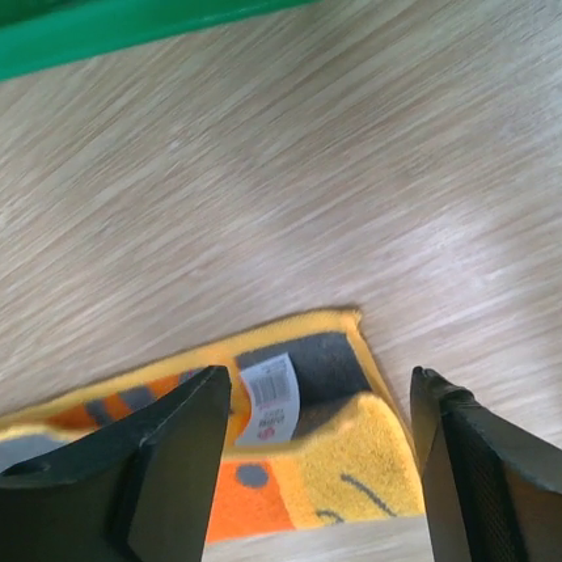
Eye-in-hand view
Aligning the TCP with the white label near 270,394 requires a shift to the left.
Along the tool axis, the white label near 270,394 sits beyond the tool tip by 2.0 in.
